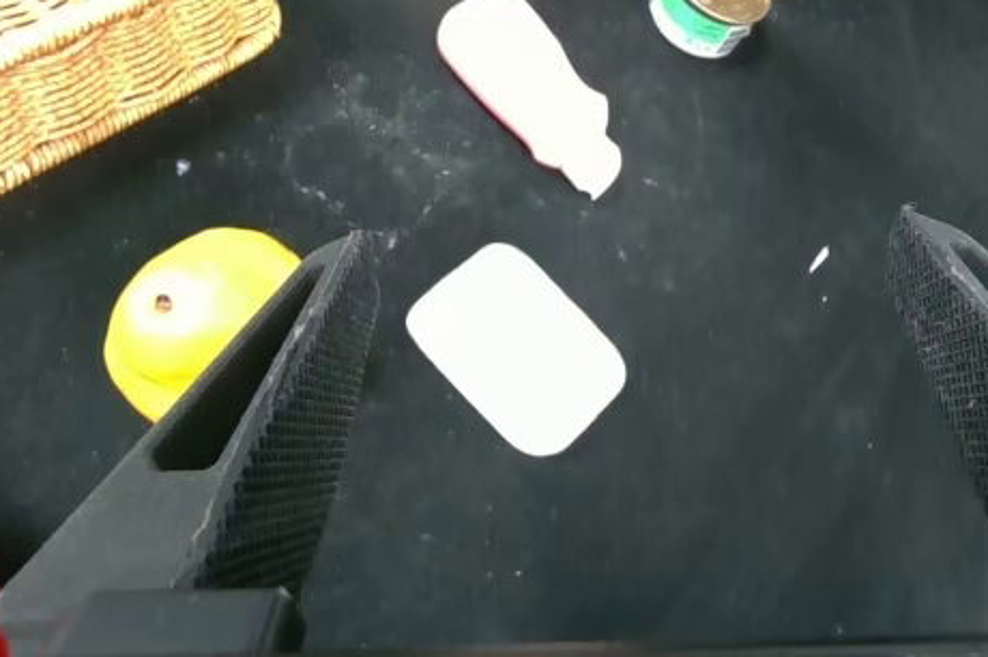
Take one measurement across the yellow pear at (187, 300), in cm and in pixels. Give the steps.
Real span ≈ 6.5 cm
Opposite edges: (113, 383), (252, 230)
Apparent span = √((252 - 113)² + (383 - 230)²) = 207 px
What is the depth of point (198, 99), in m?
0.307
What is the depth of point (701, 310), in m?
0.349
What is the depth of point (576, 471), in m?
0.296
